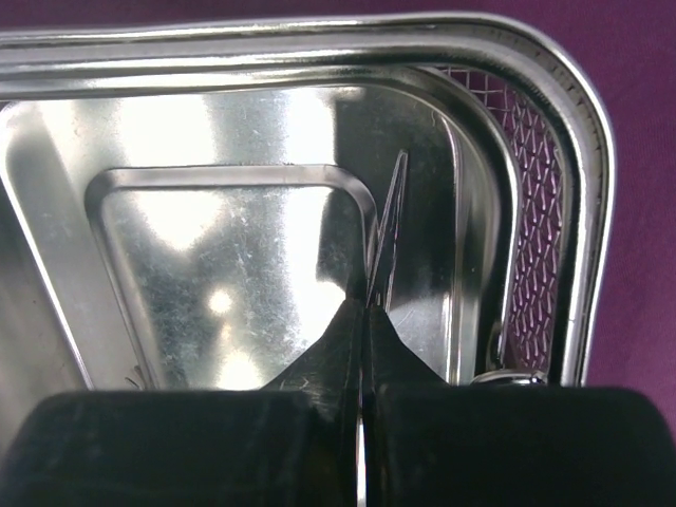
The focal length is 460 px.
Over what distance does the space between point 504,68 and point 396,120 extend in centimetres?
6.4

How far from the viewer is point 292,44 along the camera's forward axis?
0.215 ft

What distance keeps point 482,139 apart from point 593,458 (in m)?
0.068

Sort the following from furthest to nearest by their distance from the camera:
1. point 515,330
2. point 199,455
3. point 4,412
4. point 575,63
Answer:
point 4,412
point 515,330
point 575,63
point 199,455

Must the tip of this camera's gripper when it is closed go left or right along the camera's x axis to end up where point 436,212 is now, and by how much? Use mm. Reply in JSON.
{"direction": "right", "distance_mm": 21}

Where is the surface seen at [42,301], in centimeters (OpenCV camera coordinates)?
(-10.5, 1.7, 17.1)

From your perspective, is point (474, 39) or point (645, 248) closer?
point (474, 39)

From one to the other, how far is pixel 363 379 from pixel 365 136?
70 millimetres

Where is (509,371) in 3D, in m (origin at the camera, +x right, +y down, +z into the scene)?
(0.037, 0.025, 0.095)

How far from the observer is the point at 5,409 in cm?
15.8

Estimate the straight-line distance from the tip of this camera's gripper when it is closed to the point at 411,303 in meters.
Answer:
0.017

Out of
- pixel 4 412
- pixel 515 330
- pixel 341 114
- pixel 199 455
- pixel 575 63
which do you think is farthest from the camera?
pixel 4 412

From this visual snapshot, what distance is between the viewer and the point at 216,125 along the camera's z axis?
13.4cm

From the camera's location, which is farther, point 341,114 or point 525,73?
point 341,114

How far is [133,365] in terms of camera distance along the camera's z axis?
0.596ft

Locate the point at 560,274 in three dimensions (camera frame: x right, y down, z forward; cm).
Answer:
(3.8, 0.4, 7.6)

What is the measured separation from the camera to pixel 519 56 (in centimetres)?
6.0

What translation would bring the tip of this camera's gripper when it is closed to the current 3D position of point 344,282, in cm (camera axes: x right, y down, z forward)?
(-0.6, -1.0, 0.2)

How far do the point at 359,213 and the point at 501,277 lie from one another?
5.5cm

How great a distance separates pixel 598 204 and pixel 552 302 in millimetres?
21

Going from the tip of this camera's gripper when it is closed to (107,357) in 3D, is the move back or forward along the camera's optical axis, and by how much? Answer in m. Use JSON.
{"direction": "forward", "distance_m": 0.032}

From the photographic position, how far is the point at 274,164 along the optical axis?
0.136 meters

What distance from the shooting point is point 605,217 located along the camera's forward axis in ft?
0.221

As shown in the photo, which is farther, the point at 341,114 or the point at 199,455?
the point at 341,114

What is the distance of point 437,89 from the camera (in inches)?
3.24

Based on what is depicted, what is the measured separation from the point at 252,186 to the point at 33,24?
7.6 cm

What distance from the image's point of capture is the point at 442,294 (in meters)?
0.146
